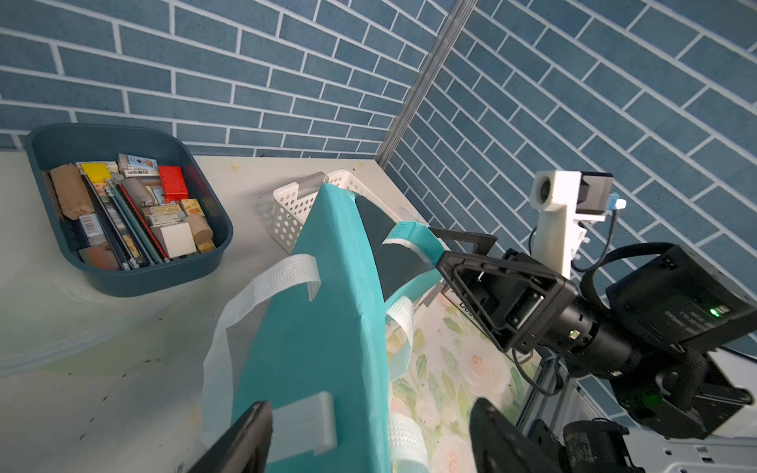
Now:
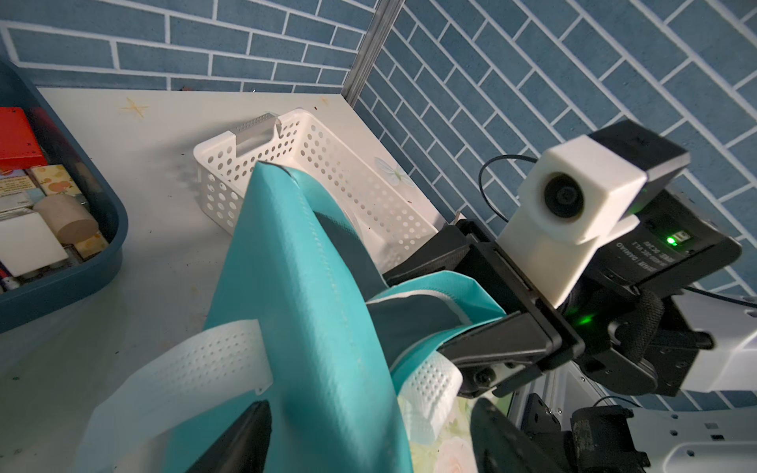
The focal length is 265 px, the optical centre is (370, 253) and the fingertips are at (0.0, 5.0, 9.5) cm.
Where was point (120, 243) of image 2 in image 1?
[228, 243]
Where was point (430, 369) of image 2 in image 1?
[404, 301]
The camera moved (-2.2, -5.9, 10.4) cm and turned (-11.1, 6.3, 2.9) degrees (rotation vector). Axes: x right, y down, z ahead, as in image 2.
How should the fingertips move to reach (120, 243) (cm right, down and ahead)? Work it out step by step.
Match in image 1: (228, 243)
Lens distortion: small
Without the rotation = (228, 243) rotated by (11.1, -6.3, -2.9) degrees = (182, 197)
Disparity in x = 182 − 120 = 62 px
Pixels from centre = 182 − 370 = -188 px
Depth = (focal length × move right − pixels from centre × move ahead) ÷ disparity = (265 × (-2.2) − (-188) × 10.4) ÷ 62 = (-583 − (-1955.2)) ÷ 62 = 1372.2 ÷ 62 = 22.1 cm
Right of the camera = (x − centre x) × depth ÷ focal length = (120 − 370) × 22.1 ÷ 265 = -20.8 cm
Down from the camera = (y − centre y) × depth ÷ focal length = (243 − 253) × 22.1 ÷ 265 = -0.8 cm
Offset = (right, down, depth) − fingertips = (-20.8, -0.8, 22.1) − (0.0, 5.0, 9.5) = (-20.8, -5.8, 12.6) cm
Between the fingers? no
